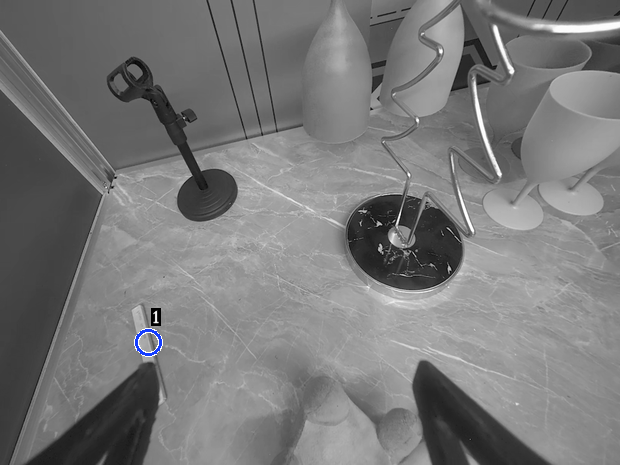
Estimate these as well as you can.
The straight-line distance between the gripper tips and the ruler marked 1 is 323 mm.
